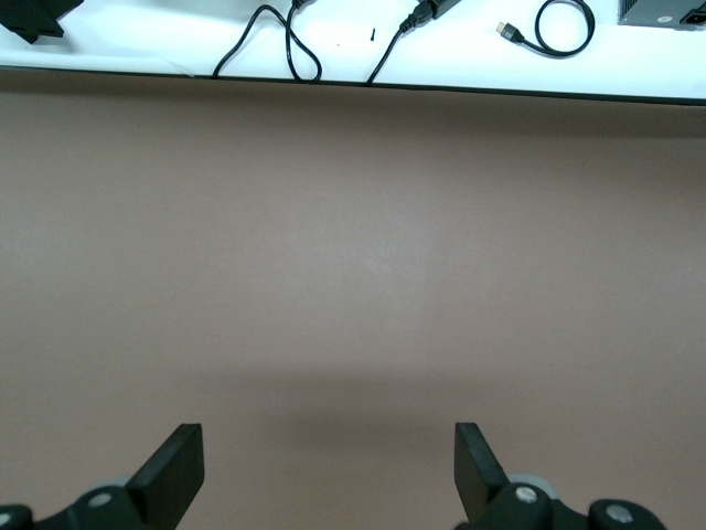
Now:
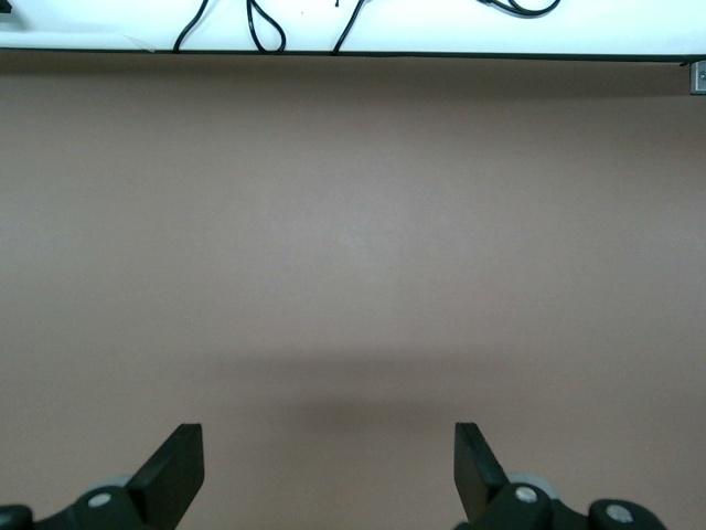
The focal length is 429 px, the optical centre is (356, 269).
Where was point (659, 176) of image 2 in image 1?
[683, 215]
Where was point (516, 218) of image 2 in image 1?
[541, 251]
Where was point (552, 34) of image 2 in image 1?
[579, 75]
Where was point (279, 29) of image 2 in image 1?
[316, 60]
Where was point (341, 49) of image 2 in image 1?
[375, 81]
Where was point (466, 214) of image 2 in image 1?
[491, 246]
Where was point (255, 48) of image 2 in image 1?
[291, 76]
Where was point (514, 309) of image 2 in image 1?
[537, 342]
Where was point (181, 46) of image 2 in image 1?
[220, 73]
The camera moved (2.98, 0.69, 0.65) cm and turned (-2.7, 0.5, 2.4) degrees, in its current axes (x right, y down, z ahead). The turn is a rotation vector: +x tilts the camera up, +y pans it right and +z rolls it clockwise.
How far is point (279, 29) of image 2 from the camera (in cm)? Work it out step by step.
In image 1: (316, 60)
Lens distortion: small
Without the rotation = (316, 60) rotated by (2.7, -0.5, -2.4) degrees = (302, 36)
Shift in x = 302 − 279 = 23 px
Pixels from centre = 302 − 356 = -54 px
Depth = (focal length × move right − pixels from centre × move ahead) ÷ shift = (429 × 2.98 − (-54) × 0.65) ÷ 23 = (1278.42 − (-35.1)) ÷ 23 = 1313.52 ÷ 23 = 57.1 cm
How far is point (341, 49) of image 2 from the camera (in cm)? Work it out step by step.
In image 1: (375, 81)
Lens distortion: small
Without the rotation = (375, 81) rotated by (2.7, -0.5, -2.4) degrees = (363, 56)
Shift in x = 363 − 341 = 22 px
Pixels from centre = 363 − 356 = 7 px
Depth = (focal length × move right − pixels from centre × move ahead) ÷ shift = (429 × 2.98 − 7 × 0.65) ÷ 22 = (1278.42 − 4.55) ÷ 22 = 1273.87 ÷ 22 = 57.9 cm
